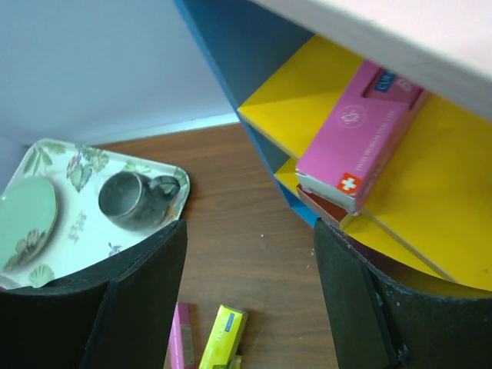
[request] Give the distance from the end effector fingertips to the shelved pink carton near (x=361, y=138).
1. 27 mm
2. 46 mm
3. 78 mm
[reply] 3
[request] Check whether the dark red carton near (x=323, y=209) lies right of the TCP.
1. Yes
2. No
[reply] 1
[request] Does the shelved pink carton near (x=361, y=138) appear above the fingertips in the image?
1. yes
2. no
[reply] 1
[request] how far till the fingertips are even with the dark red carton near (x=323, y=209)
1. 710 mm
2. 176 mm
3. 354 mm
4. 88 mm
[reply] 4
